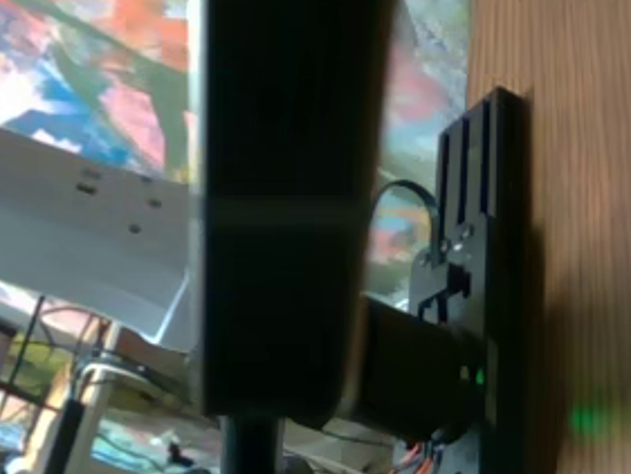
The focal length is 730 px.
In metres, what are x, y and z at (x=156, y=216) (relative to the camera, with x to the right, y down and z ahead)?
(-0.069, -0.009, 0.307)

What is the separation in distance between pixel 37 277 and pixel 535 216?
27.8 centimetres

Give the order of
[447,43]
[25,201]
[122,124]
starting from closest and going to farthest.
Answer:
[25,201] → [447,43] → [122,124]

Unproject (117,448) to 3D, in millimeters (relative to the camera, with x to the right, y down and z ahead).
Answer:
(-487, 520, 1732)

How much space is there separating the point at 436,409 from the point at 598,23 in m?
0.252

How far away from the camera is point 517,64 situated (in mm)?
518

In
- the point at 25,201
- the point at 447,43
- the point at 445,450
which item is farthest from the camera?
the point at 447,43

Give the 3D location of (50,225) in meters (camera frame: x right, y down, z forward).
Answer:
(-0.105, -0.005, 0.279)

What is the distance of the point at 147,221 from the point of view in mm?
303

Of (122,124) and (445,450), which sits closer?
(445,450)

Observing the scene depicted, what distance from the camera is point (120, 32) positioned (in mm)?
1002

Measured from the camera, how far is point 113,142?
3.936 ft

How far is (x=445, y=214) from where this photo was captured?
0.475m

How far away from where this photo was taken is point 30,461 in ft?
5.275

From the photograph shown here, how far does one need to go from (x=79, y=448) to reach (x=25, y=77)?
714 millimetres

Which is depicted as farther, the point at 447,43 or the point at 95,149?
the point at 95,149

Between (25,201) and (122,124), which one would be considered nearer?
(25,201)

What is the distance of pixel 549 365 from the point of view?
0.372 metres

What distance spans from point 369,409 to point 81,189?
0.556ft

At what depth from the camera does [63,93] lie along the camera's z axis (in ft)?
3.667

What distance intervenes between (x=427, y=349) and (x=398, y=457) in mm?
71

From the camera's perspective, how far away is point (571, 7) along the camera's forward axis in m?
0.483

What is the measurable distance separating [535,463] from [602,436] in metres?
0.041
